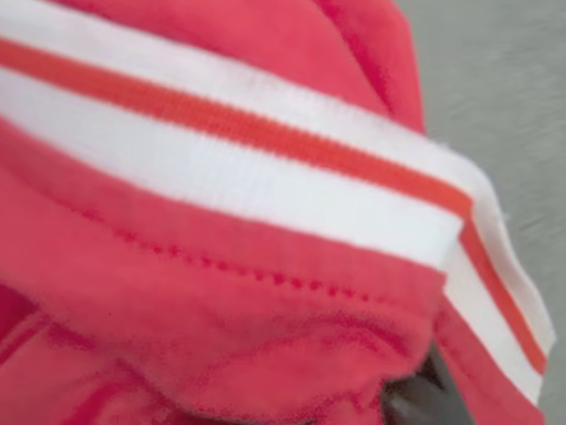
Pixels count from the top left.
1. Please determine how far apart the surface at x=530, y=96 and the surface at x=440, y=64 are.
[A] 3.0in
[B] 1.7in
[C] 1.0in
[B] 1.7in
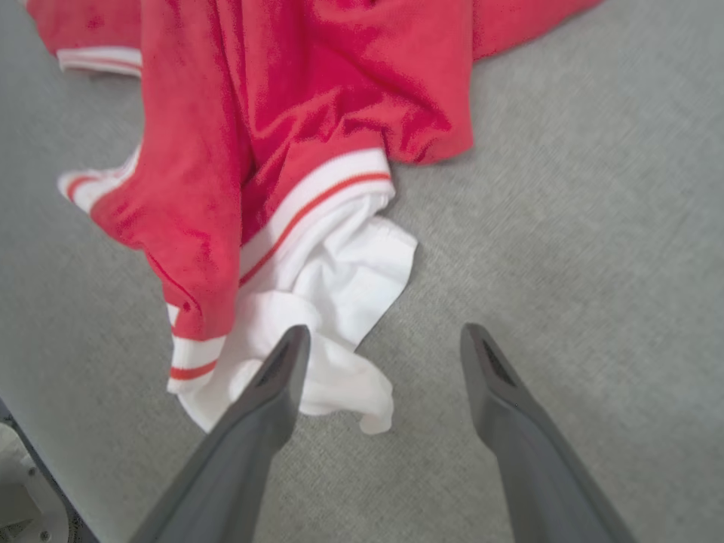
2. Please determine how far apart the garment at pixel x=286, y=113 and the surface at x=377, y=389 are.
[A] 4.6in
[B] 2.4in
[A] 4.6in
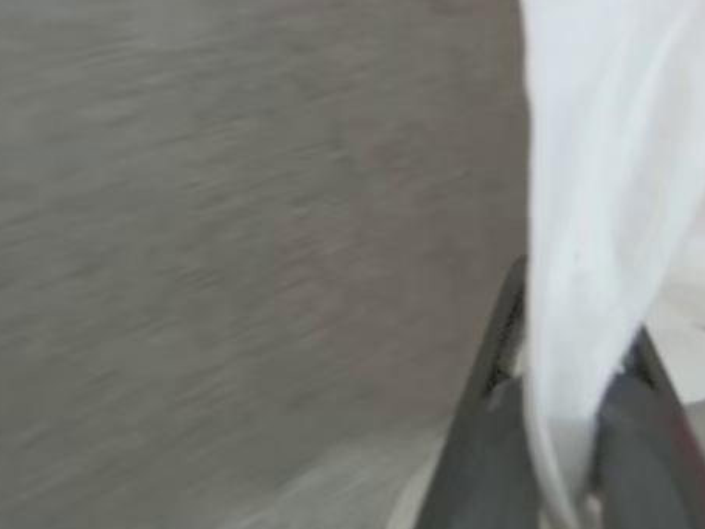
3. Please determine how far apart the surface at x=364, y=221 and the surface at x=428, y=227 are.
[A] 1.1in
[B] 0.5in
[B] 0.5in
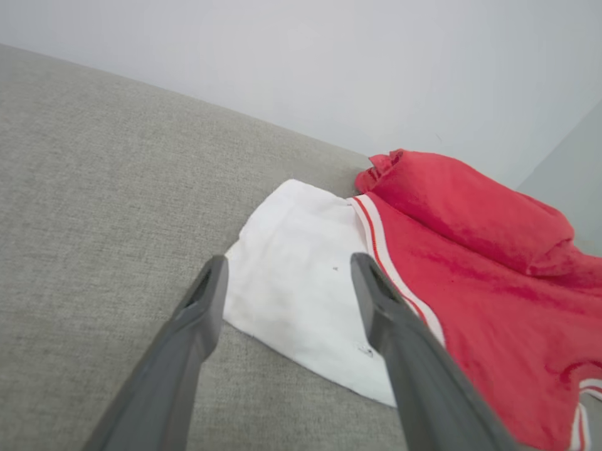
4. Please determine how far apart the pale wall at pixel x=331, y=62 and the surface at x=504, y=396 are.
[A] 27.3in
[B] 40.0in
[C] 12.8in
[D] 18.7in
[D] 18.7in
